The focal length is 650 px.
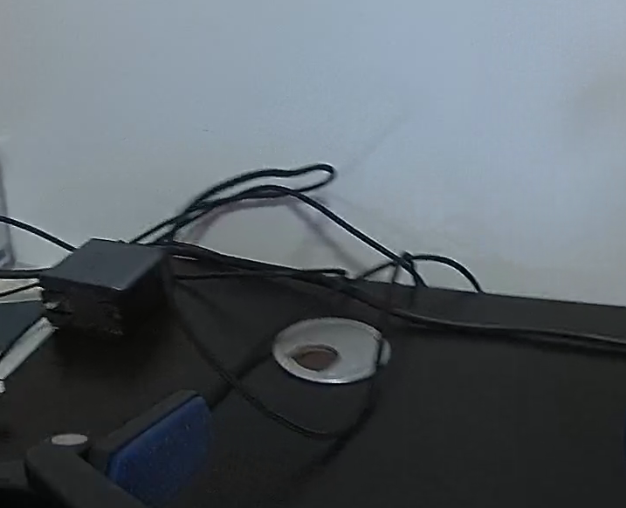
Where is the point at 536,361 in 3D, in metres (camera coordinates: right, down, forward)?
(0.116, 0.057, 0.325)

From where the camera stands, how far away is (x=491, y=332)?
348 millimetres

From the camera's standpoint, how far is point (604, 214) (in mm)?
376

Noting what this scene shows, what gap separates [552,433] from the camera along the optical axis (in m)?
0.271

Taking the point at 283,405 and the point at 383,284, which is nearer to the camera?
the point at 283,405

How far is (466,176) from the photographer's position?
392mm

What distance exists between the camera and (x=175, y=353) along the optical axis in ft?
1.092

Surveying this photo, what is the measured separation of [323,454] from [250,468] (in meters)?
0.032

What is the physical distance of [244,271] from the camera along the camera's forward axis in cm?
40.5

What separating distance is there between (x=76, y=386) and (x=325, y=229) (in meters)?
0.196

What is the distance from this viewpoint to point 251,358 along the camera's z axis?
0.327m

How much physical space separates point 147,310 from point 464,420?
183 millimetres

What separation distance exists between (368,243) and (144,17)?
0.707ft

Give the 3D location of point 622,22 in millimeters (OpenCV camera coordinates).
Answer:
(176, -136, 331)

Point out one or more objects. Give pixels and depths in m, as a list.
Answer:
- power adapter [106,279]: 0.340 m
- matte black desk [547,375]: 0.312 m
- round metal disc [329,353]: 0.331 m

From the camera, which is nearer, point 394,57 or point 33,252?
point 394,57

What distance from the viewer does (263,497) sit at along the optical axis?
0.795 feet

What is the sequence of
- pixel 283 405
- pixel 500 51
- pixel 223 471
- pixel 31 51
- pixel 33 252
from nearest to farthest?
1. pixel 223 471
2. pixel 283 405
3. pixel 500 51
4. pixel 31 51
5. pixel 33 252
